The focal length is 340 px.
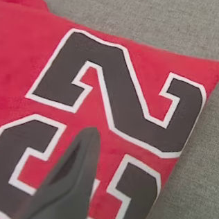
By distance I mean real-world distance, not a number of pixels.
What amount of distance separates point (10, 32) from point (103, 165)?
0.301ft

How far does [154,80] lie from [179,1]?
89 mm

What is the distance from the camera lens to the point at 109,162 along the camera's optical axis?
5.51 inches

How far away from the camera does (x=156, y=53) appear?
170 millimetres

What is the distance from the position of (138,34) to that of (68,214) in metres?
0.153

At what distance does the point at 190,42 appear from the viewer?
20.3 cm

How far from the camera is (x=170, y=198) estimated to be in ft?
0.539

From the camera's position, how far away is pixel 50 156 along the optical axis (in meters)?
0.148

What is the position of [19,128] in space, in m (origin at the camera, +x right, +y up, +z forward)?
(-0.039, -0.008, 0.158)

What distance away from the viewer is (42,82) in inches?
6.59

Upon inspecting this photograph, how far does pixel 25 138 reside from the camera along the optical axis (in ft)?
0.508

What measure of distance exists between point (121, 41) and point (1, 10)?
70 millimetres

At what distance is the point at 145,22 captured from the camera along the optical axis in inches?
8.63

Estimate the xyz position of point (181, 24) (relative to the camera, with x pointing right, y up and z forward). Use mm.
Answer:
(45, 54, 212)

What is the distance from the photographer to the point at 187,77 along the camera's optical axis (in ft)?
0.524

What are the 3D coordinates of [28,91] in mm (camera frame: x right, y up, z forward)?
(-37, 8, 167)

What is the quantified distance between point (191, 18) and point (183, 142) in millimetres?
100
